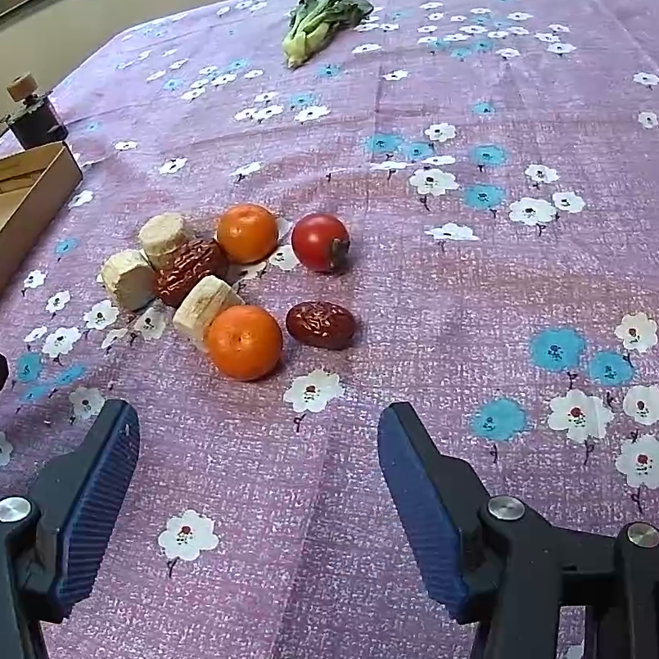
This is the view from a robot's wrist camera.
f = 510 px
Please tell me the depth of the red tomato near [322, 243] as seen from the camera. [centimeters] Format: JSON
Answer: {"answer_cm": 24.7}
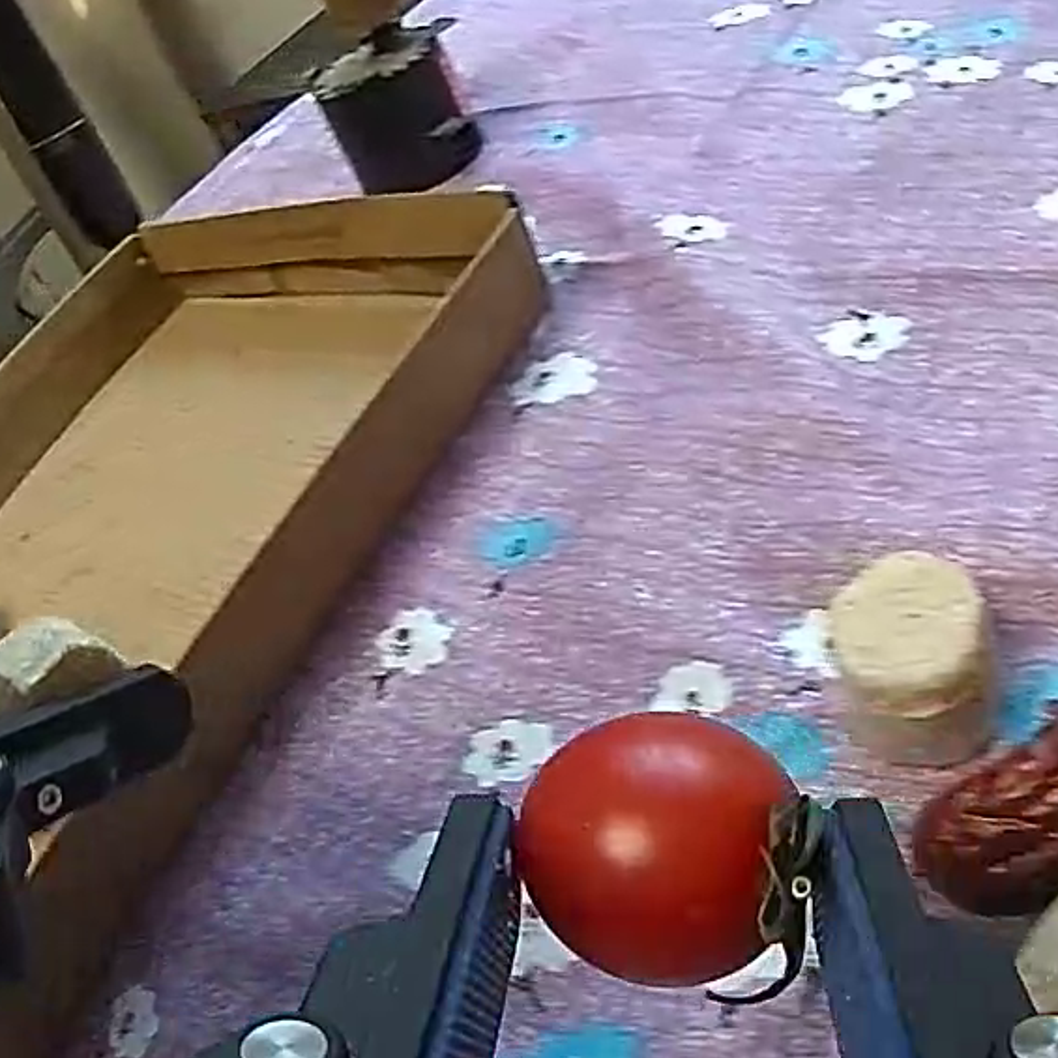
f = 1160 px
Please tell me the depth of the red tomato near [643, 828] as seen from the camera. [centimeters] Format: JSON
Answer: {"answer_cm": 10.7}
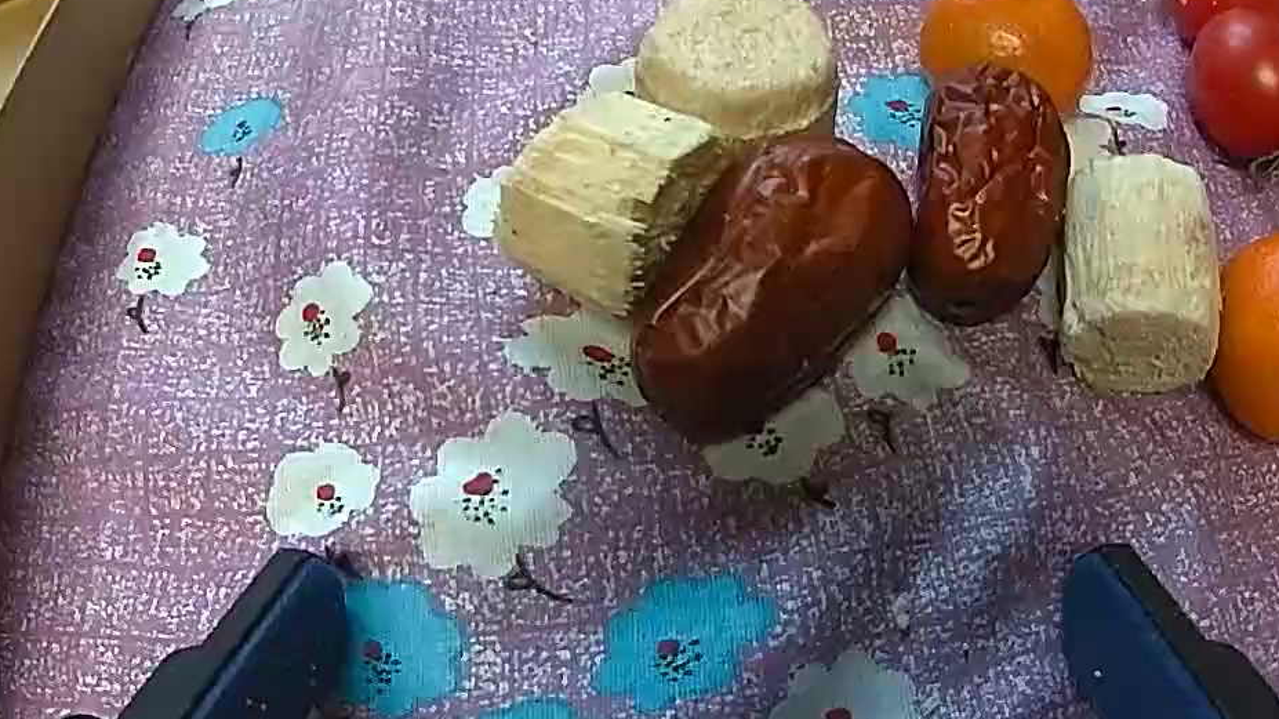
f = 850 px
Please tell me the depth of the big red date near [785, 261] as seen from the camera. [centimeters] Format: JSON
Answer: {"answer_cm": 11.2}
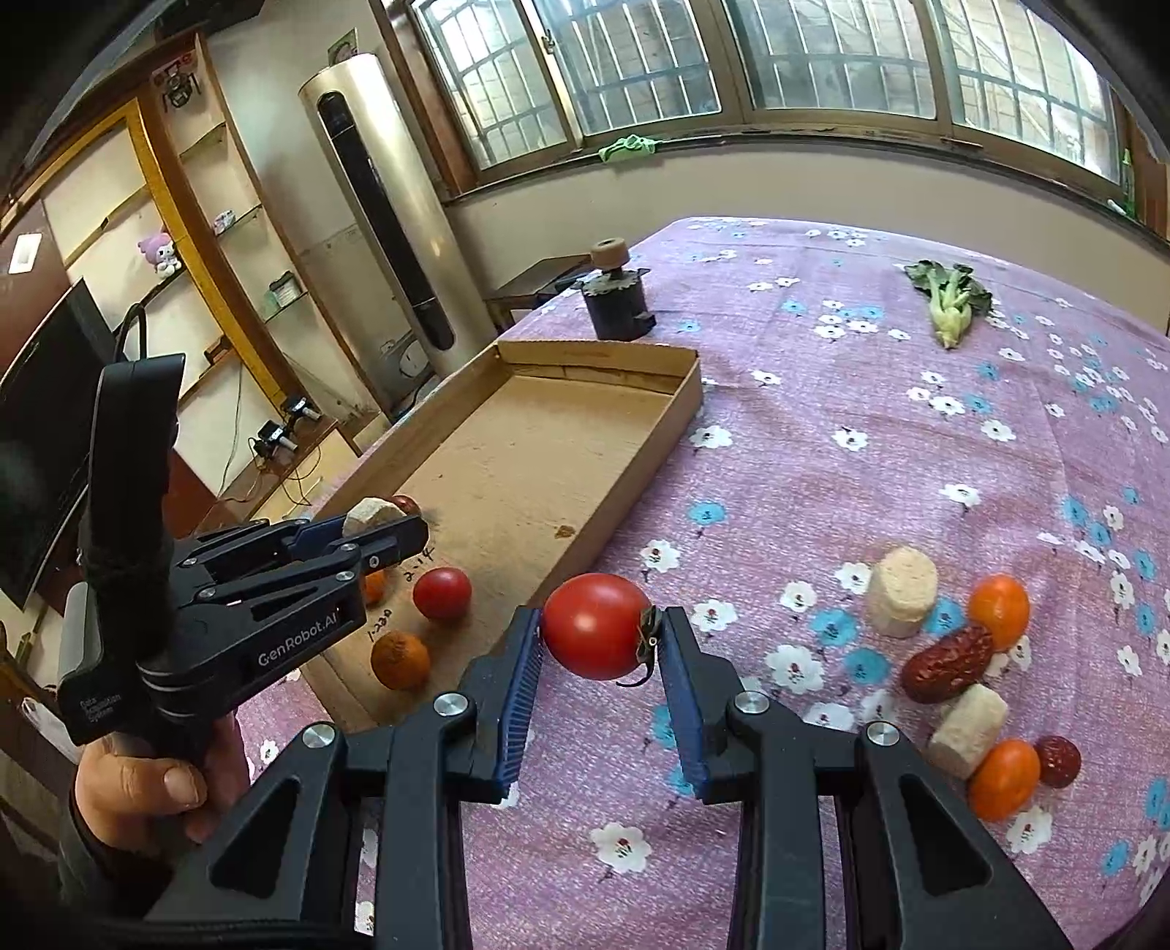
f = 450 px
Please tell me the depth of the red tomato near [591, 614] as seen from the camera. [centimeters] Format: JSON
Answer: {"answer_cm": 11.0}
